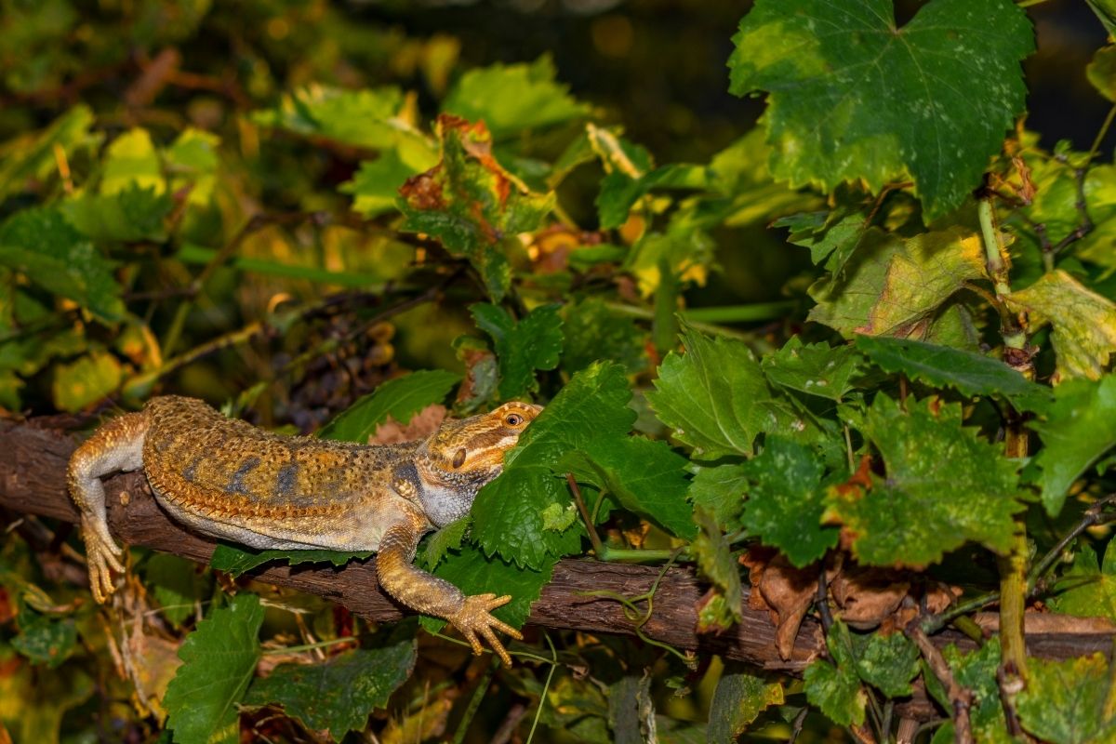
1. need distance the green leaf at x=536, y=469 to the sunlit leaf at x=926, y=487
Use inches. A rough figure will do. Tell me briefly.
I get 8 in.
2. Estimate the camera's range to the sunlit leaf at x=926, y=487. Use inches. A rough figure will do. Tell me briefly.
Somewhere near 27 in.
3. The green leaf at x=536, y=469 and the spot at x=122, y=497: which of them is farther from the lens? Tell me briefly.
The spot at x=122, y=497 is further.
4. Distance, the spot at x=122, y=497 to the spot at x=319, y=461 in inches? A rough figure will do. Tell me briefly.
It's about 5 in.
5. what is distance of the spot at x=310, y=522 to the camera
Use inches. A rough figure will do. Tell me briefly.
Close to 34 in.
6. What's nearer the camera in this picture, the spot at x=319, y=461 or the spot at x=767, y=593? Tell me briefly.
The spot at x=767, y=593 is closest.
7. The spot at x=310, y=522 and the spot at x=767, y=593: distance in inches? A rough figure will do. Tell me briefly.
10 in
